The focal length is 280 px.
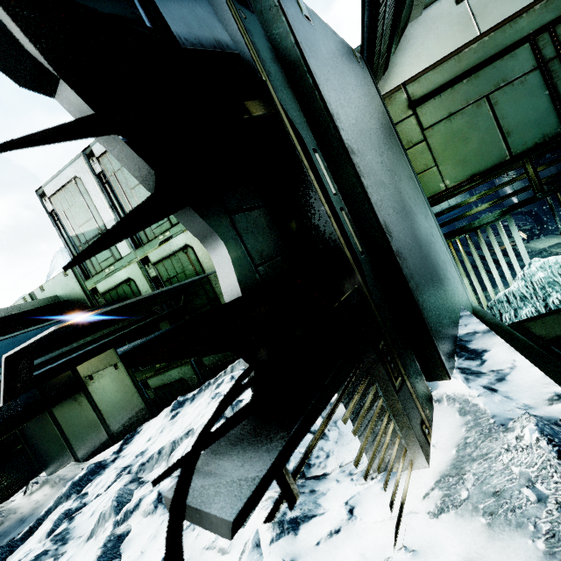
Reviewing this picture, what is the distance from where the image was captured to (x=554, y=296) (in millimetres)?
2787

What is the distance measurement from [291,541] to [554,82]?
5987mm

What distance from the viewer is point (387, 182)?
191 cm

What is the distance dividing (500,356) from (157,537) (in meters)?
2.57

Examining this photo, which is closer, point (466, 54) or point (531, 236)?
point (466, 54)

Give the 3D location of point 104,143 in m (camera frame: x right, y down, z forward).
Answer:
(-0.57, -0.44, 0.91)

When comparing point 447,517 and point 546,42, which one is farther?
point 546,42

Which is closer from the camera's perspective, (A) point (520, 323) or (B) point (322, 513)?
(B) point (322, 513)

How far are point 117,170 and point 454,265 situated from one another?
6.65m

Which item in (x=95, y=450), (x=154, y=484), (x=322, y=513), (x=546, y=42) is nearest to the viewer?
(x=154, y=484)

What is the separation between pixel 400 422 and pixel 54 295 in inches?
344

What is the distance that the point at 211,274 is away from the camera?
19.7ft

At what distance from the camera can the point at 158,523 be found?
2.11 metres

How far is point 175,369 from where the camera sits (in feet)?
22.3

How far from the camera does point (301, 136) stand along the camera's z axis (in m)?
1.34

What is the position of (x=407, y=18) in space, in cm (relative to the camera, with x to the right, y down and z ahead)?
(155, -321, 344)

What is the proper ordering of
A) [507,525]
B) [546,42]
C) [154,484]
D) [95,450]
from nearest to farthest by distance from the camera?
[154,484] < [507,525] < [546,42] < [95,450]

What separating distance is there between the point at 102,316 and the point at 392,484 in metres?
3.67

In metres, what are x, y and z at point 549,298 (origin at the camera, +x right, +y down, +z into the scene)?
(2.71, 0.18, 2.83)

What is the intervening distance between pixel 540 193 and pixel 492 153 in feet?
3.07

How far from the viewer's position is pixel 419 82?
426 centimetres

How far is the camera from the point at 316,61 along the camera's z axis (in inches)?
62.3

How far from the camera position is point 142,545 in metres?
1.97
